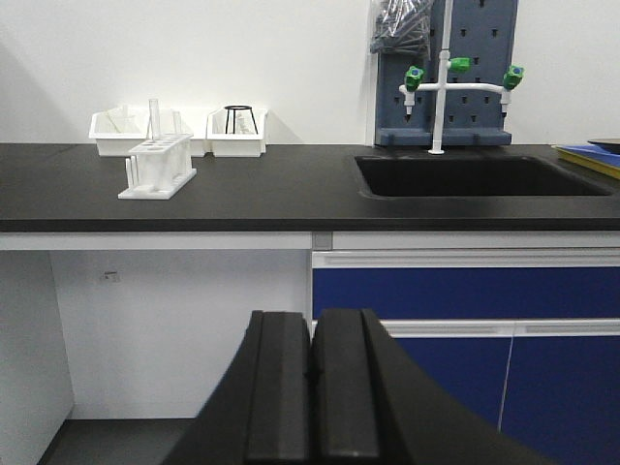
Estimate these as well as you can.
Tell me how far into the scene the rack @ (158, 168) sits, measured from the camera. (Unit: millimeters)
973

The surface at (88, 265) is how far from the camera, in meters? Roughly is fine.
1.29

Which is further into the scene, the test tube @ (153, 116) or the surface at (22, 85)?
surface at (22, 85)

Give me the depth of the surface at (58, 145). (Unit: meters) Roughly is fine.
1.50

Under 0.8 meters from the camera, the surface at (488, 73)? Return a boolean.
False

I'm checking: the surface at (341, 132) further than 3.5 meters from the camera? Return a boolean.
False

